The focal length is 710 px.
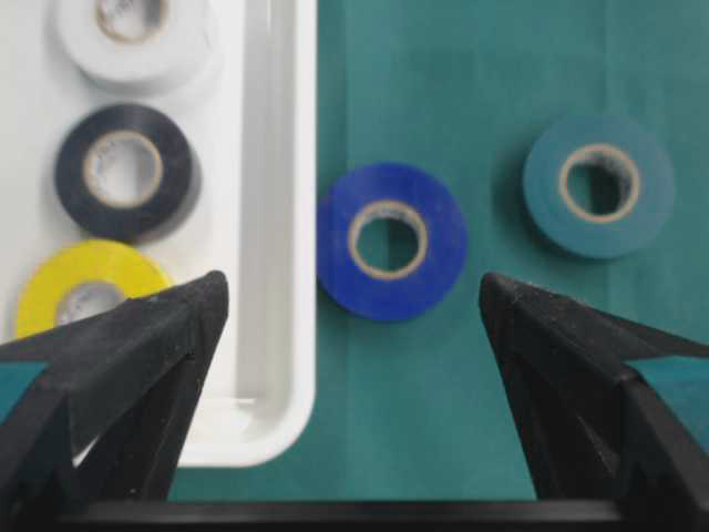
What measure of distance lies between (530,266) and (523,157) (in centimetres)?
5.5

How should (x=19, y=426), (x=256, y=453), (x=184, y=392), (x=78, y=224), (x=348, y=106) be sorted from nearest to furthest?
(x=19, y=426) → (x=184, y=392) → (x=256, y=453) → (x=78, y=224) → (x=348, y=106)

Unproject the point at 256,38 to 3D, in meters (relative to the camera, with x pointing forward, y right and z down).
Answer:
(0.367, -0.046, -0.115)

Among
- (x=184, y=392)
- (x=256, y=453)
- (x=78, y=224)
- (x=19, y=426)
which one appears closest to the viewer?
(x=19, y=426)

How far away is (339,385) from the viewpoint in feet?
1.107

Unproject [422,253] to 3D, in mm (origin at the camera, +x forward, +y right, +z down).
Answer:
(330, 37, -3)

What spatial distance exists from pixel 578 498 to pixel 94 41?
0.317 meters

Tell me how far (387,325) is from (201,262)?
0.097 m

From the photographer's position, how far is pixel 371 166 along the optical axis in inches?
13.26

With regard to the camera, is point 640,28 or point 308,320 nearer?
point 308,320

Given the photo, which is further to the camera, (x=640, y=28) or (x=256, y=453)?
(x=640, y=28)

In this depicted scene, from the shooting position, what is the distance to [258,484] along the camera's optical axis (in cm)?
33.1

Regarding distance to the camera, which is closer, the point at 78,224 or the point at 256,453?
the point at 256,453

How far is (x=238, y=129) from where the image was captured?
0.359 m

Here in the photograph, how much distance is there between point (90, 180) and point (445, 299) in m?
0.180

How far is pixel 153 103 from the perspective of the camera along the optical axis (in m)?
0.362

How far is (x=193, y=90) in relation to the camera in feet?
1.191

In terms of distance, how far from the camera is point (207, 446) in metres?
0.295

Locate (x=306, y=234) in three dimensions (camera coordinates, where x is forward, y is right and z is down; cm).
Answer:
(30.7, -1.6, -1.1)

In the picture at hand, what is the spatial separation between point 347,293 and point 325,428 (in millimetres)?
66

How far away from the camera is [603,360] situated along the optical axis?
10.4 cm

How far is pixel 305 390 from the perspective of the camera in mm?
296

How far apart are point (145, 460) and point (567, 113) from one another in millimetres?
294
